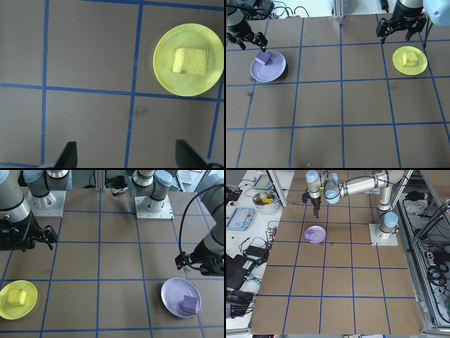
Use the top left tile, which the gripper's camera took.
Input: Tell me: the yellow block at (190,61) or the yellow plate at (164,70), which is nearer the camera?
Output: yellow block
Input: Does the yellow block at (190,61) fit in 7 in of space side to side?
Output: Yes
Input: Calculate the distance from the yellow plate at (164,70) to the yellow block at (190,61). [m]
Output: 0.075
